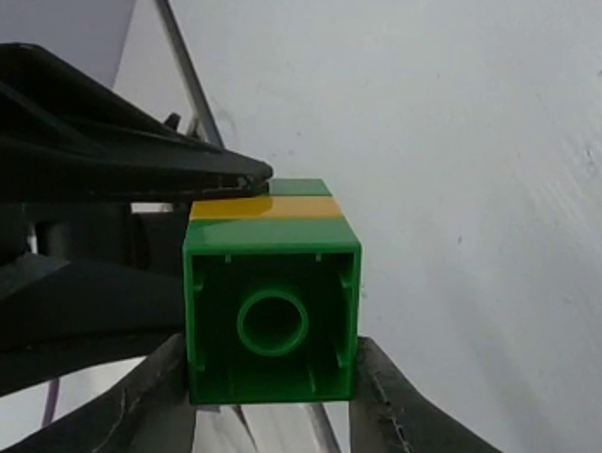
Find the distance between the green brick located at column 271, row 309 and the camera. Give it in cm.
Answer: Approximately 13.8cm.
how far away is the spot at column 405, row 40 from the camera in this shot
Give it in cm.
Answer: Approximately 35.4cm.
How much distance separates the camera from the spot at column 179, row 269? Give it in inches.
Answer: 20.3in or so.
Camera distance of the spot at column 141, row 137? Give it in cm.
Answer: Roughly 16.7cm from the viewpoint.
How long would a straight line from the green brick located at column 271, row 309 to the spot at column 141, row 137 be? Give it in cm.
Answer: I get 5.9cm.
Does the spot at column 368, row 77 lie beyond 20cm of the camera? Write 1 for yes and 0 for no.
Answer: 1
